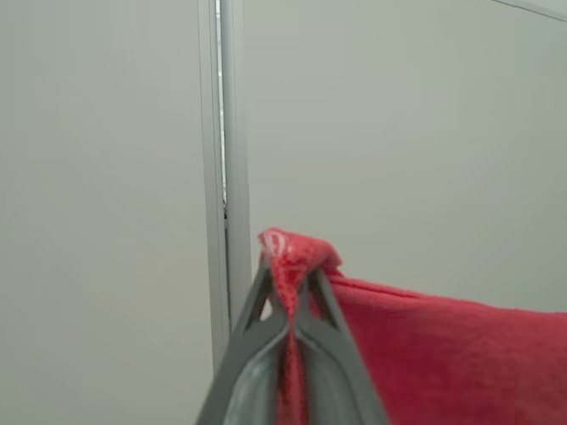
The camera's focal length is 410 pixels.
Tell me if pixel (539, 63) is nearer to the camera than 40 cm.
No.
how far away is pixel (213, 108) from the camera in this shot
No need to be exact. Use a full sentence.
The camera is separated from pixel (213, 108) by 67 cm.
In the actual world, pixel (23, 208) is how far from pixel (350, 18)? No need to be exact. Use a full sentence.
distance from pixel (23, 208) to pixel (350, 18) is roughly 61 cm
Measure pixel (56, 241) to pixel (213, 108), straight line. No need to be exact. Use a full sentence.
As the crow flies, pixel (56, 241) to pixel (213, 108) is 30 cm.
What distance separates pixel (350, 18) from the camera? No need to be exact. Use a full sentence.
In camera coordinates, pixel (350, 18) has a depth of 75 cm.
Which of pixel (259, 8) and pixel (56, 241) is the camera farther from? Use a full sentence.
Ranking pixel (259, 8) and pixel (56, 241) by depth, the farther comes out as pixel (259, 8).
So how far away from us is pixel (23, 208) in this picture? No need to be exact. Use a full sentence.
The distance from the camera to pixel (23, 208) is 56 cm.
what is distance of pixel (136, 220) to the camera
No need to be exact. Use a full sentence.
Measured from the camera, pixel (136, 220) is 62 cm away.
